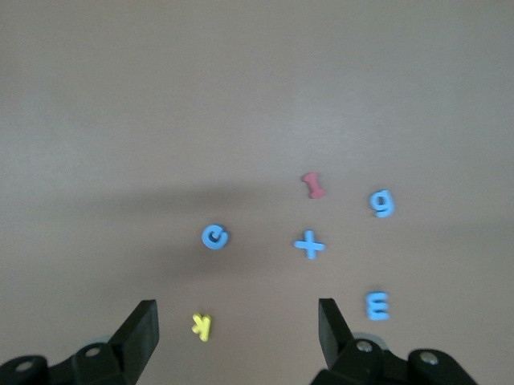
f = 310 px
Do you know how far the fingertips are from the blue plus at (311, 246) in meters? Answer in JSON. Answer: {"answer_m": 0.246}
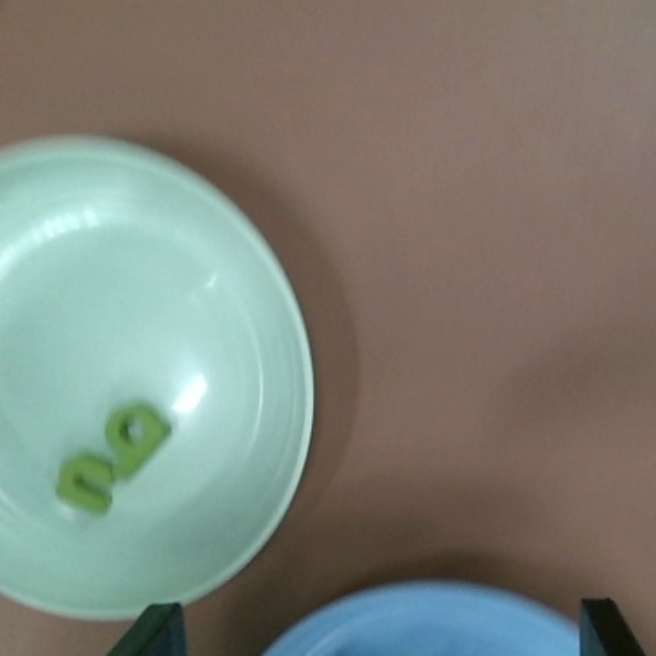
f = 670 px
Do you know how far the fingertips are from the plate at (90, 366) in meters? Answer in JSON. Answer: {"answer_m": 0.200}
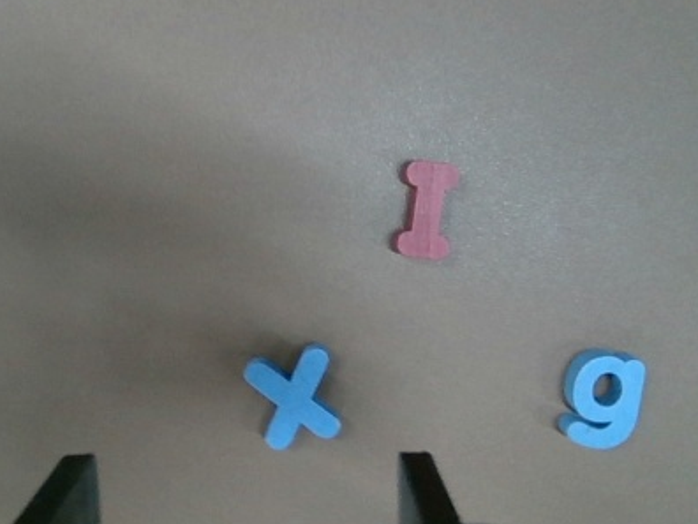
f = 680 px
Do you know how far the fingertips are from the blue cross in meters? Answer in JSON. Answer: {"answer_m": 0.065}
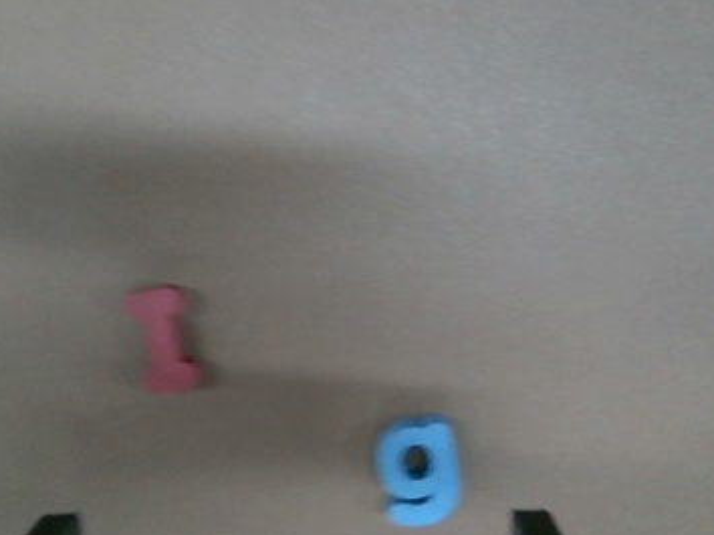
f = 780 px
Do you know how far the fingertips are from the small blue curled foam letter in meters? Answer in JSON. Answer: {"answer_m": 0.091}
